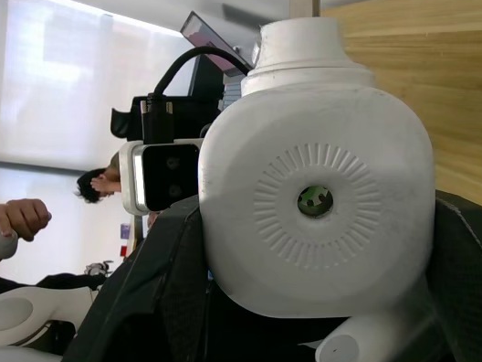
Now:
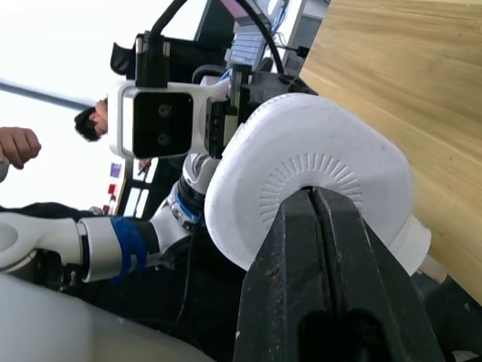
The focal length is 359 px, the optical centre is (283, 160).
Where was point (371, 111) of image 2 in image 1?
hidden
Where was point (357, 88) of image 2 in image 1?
hidden
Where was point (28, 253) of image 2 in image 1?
[43, 325]
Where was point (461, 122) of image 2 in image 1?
[439, 140]
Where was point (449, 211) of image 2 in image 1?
hidden
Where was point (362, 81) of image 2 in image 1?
hidden
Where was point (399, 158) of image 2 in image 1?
moved
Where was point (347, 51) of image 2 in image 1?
hidden
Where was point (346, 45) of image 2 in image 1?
hidden
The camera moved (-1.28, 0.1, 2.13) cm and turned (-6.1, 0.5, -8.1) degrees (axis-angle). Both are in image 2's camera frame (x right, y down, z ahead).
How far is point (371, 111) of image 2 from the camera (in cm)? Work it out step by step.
In image 1: hidden, so can't triangulate
Depth ≈ 51.4 cm
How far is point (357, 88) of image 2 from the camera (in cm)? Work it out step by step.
In image 1: hidden, so can't triangulate
Depth ≈ 55.5 cm
